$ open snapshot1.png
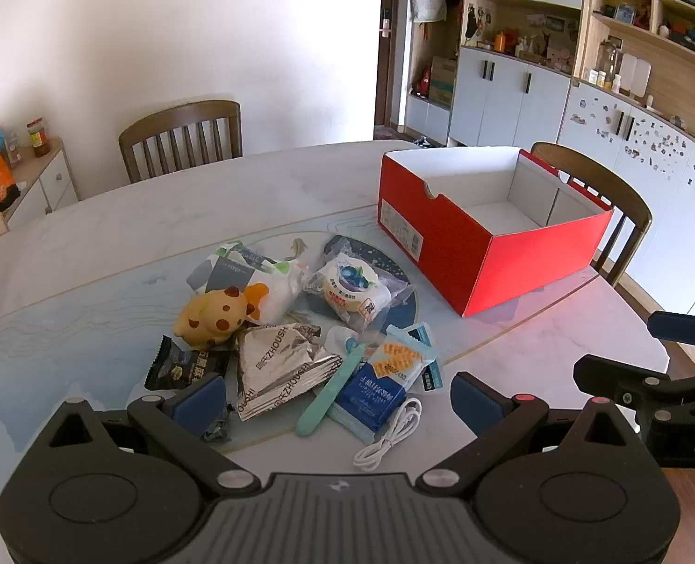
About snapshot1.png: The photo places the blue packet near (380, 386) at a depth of 28.2cm.
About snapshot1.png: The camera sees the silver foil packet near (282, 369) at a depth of 28.6cm.
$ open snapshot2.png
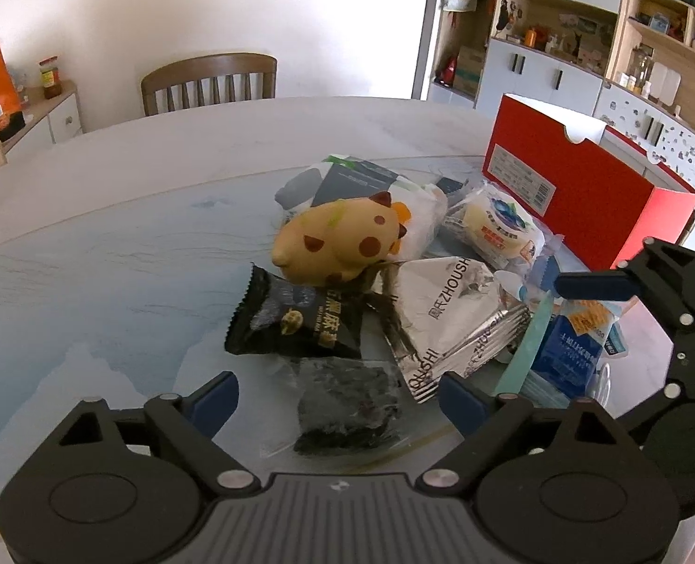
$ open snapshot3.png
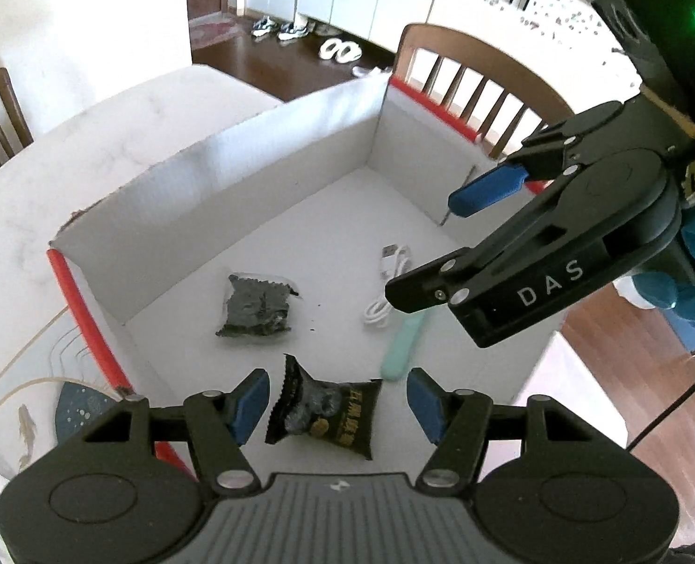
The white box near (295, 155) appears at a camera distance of 25.1cm.
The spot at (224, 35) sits 190.3cm from the camera.
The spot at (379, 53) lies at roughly 181.9cm from the camera.
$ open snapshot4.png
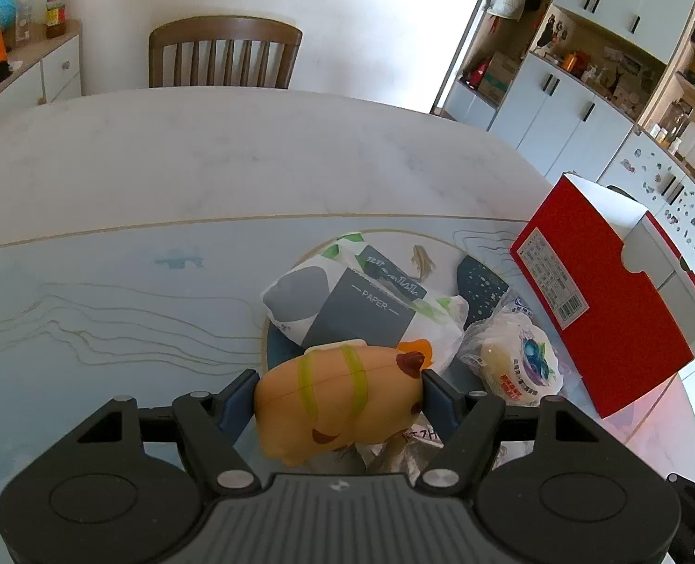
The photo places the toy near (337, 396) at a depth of 11.6cm.
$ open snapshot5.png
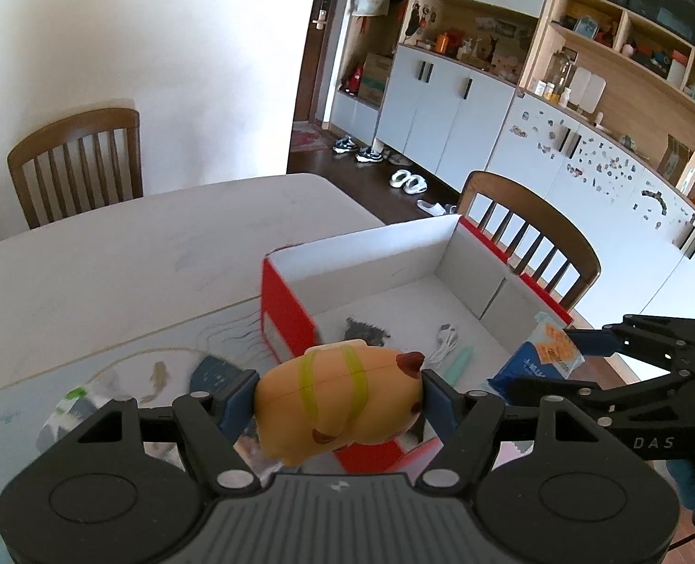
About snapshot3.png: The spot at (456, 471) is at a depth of 5.9cm.
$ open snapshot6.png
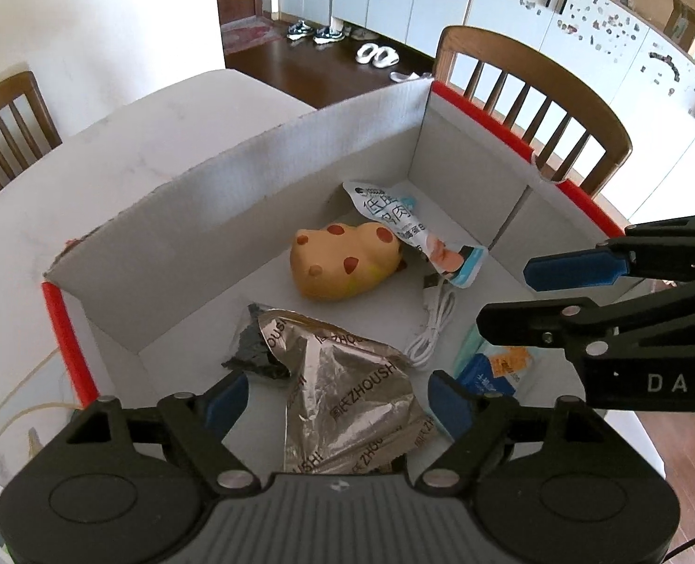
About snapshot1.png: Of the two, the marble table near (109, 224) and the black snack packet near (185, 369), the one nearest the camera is the black snack packet.
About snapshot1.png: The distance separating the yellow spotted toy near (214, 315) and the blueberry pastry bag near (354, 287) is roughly 13.8cm.
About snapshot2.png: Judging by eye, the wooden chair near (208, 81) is 94.0cm from the camera.
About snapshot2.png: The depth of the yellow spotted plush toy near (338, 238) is 18.4cm.
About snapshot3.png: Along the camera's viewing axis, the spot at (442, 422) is 9.0cm out.
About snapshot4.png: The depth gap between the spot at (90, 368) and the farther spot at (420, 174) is 23.6cm.
